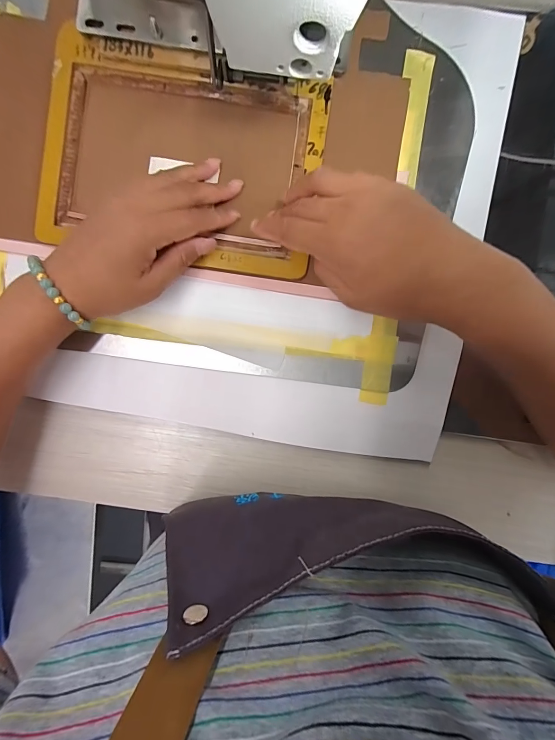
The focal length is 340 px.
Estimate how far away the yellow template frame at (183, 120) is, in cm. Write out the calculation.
Opposite edges: (46, 116), (322, 159)
Real size ~ 23.3 cm
Apparent size = sqrt((322 - 46)**2 + (159 - 116)**2) = 279 px
Distance = focal length * real size / apparent size = 340 * 23.3 / 279 = 28.4 cm
